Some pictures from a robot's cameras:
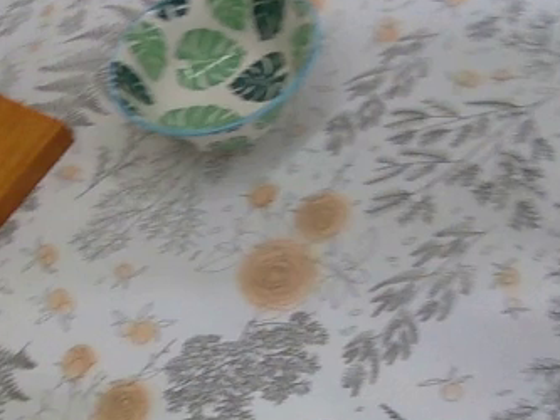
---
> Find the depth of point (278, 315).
approximately 335 mm
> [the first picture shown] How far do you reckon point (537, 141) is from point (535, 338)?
approximately 113 mm
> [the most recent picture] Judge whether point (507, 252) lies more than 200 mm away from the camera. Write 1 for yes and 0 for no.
1
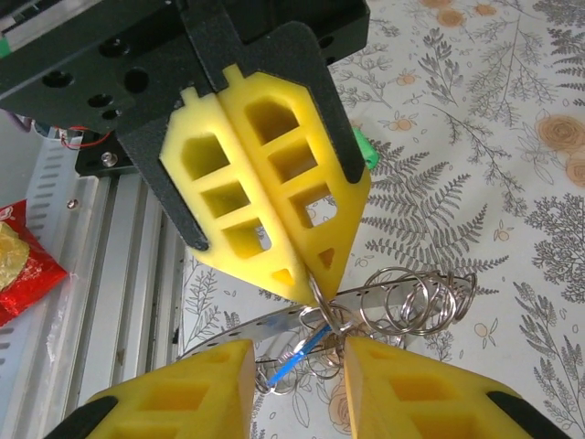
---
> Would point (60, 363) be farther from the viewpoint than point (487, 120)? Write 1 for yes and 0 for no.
0
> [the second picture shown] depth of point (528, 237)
approximately 258 mm
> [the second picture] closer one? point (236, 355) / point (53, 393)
point (236, 355)
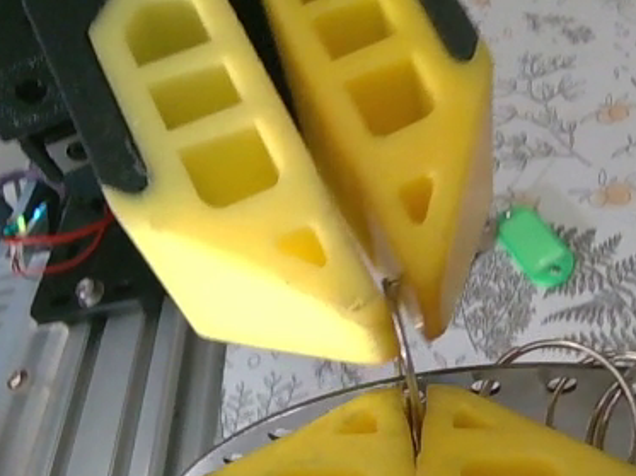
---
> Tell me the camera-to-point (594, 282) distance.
approximately 282 mm
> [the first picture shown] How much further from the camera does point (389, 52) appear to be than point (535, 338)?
approximately 119 mm
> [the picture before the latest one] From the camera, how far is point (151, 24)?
approximately 81 mm
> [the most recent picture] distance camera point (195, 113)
approximately 96 mm
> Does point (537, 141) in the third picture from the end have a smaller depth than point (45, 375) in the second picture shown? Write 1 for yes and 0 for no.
0
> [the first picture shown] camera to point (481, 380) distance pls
approximately 300 mm
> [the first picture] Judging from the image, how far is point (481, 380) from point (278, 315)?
approximately 99 mm
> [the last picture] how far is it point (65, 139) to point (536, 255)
approximately 215 mm
